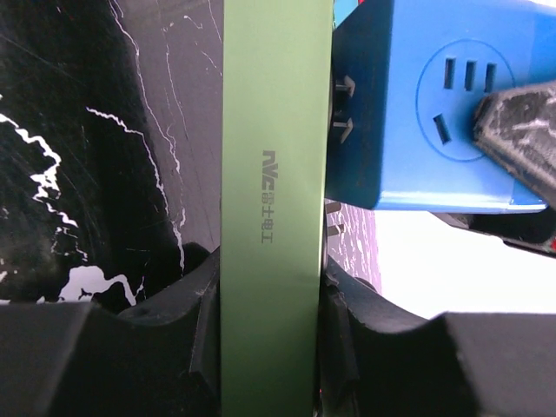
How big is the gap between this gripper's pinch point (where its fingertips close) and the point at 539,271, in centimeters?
68.2

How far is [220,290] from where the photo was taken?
9.6 cm

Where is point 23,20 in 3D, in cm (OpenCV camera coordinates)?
(-6.3, -4.7, 8.2)

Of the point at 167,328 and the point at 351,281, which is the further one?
the point at 351,281

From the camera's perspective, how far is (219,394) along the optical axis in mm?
100

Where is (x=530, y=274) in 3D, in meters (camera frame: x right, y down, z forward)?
(0.470, 0.119, 0.627)

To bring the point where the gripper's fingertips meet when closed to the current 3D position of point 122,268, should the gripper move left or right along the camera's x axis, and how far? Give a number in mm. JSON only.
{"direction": "left", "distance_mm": 47}

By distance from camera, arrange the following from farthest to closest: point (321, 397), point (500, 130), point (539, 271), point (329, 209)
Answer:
point (539, 271) > point (329, 209) > point (321, 397) > point (500, 130)

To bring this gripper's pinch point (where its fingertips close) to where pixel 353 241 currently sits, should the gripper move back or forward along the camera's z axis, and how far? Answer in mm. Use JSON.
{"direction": "forward", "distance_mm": 292}

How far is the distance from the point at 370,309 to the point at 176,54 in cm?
12.0

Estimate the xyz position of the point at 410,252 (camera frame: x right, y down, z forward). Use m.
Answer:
(0.264, 0.082, 0.681)

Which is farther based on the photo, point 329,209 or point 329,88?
point 329,209

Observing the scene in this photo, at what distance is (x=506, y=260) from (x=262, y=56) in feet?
2.328

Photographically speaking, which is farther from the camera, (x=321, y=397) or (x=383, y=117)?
(x=321, y=397)

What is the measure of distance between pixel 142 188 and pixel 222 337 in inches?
2.21

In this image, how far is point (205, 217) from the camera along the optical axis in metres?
0.146

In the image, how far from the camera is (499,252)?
632 millimetres

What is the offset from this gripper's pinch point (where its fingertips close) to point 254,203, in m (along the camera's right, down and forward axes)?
(-0.005, -0.021, -0.058)

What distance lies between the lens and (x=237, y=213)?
91mm

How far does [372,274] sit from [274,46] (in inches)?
21.11

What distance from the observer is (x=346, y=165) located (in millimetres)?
104

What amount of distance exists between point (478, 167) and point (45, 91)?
11.6 cm

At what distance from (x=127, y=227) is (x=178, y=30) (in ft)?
0.277

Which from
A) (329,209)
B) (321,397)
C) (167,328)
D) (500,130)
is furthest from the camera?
(329,209)

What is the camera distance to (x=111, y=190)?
0.337ft

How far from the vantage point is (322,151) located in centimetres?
9.0

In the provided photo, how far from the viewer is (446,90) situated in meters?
0.088
